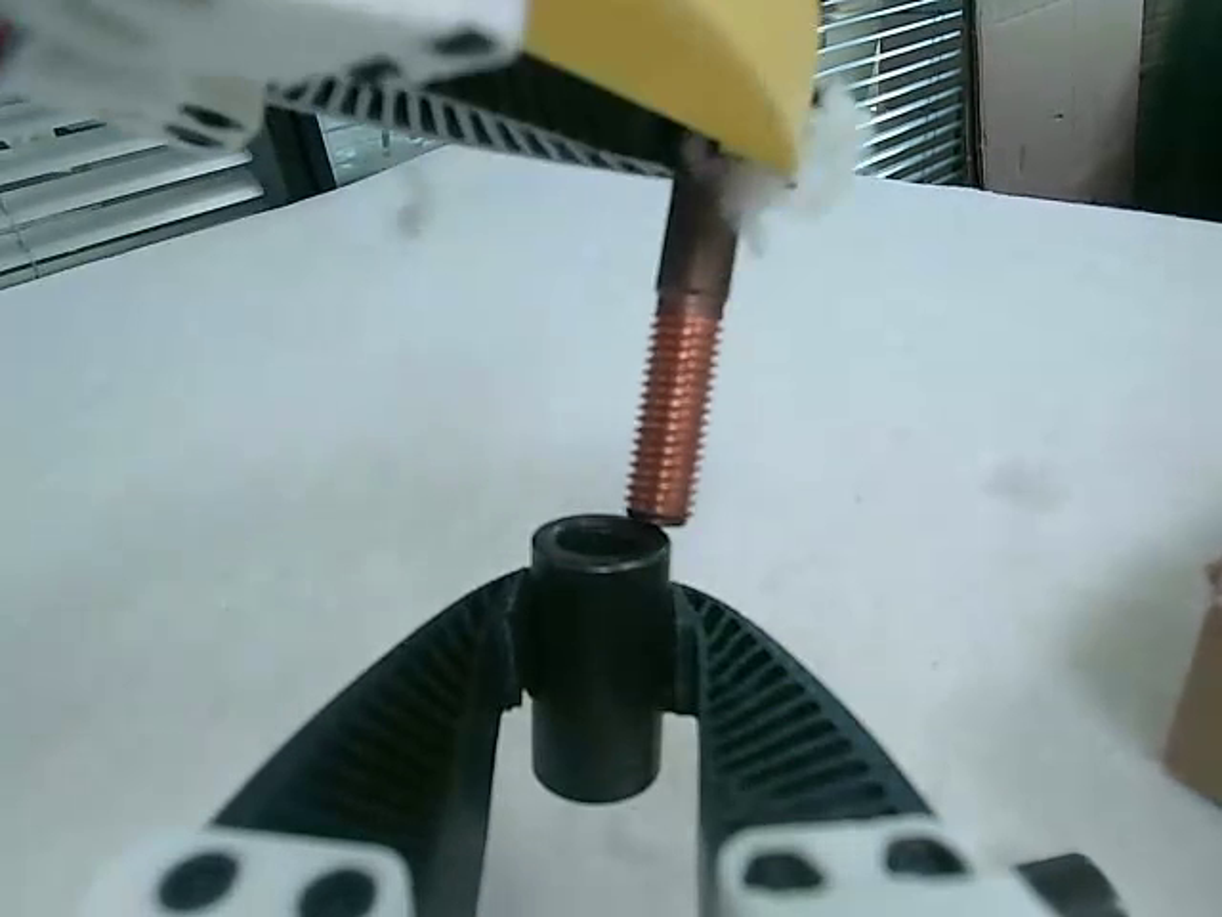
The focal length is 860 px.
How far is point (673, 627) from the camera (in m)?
0.119
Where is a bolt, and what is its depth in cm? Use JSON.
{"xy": [678, 411], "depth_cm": 11.7}
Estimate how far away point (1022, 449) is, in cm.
24.6
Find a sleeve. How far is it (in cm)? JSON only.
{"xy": [598, 667], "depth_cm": 11.4}
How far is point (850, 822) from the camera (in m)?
0.080
